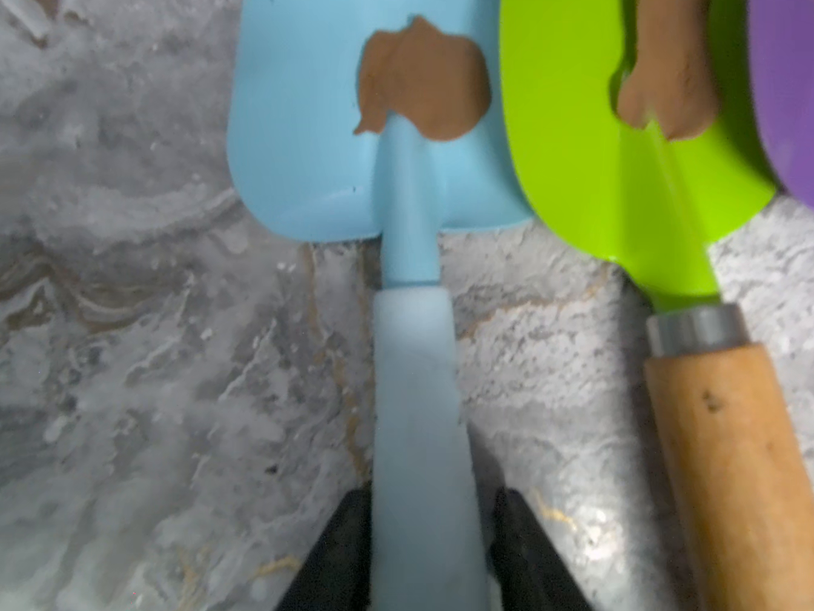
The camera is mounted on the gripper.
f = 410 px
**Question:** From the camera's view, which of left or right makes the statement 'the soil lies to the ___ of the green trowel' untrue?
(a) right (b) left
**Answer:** a

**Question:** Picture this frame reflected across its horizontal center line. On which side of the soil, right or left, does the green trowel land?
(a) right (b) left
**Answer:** a

